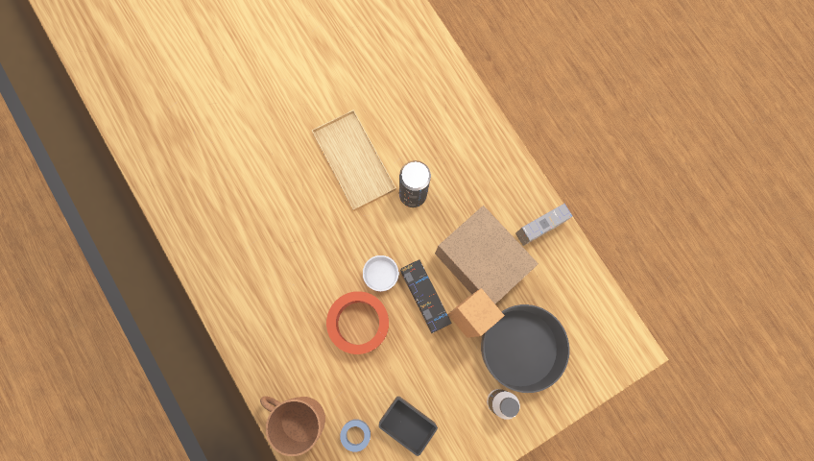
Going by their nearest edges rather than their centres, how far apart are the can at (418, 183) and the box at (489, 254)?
0.085 metres.
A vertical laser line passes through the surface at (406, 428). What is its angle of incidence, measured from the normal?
0 degrees.
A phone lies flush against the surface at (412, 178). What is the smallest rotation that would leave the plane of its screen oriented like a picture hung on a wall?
90 degrees.
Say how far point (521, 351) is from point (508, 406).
0.141 metres.
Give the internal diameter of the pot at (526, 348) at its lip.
0.144 metres.
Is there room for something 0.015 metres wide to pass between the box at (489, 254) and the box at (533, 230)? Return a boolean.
True
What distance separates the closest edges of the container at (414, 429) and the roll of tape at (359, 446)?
0.019 metres.
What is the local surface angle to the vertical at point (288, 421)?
90 degrees.
